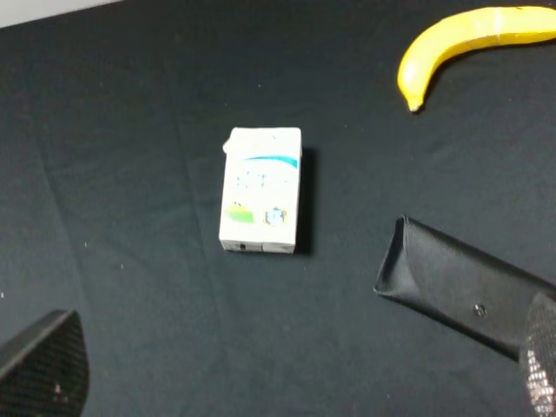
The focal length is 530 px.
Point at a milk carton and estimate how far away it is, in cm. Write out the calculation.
Position in the image: (261, 190)
Endpoints: (257, 251), (263, 128)
Size in the image = √((263 − 257)² + (251 − 128)²) = 123 px
Physical size ≈ 11.2 cm
Depth = focal length × physical size ÷ size in the image = 530 × 11.2 ÷ 123 = 48.3 cm
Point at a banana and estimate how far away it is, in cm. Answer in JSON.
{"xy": [469, 42], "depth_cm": 52.6}
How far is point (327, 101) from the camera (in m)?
0.535
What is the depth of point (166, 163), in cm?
52.3
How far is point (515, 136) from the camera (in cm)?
51.2
